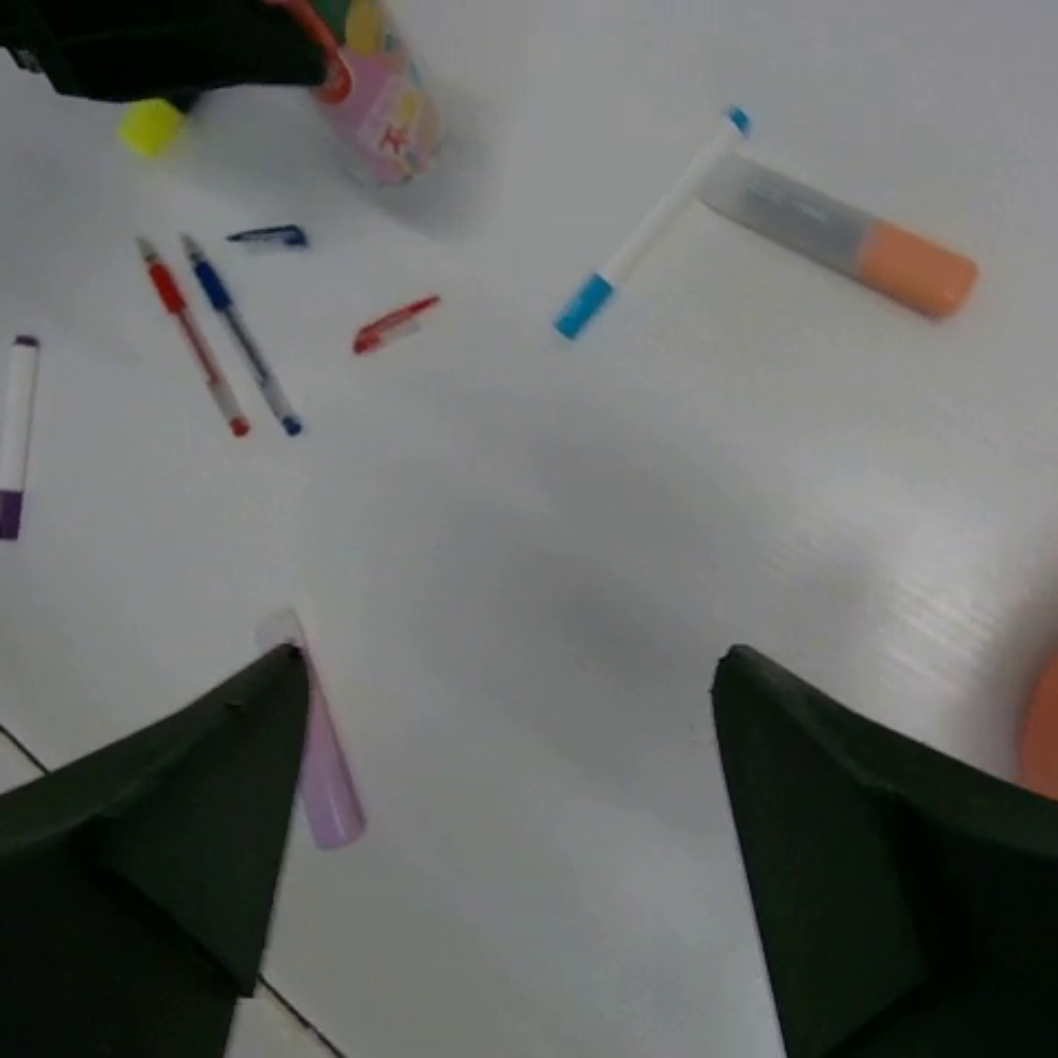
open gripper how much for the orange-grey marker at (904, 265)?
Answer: About 2.5 cm.
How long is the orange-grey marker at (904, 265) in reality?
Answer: About 12.1 cm.
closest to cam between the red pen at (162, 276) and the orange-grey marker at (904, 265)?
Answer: The orange-grey marker.
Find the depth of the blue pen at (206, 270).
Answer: About 46.8 cm.
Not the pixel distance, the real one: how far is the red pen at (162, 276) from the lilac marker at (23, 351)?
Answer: About 11.0 cm.
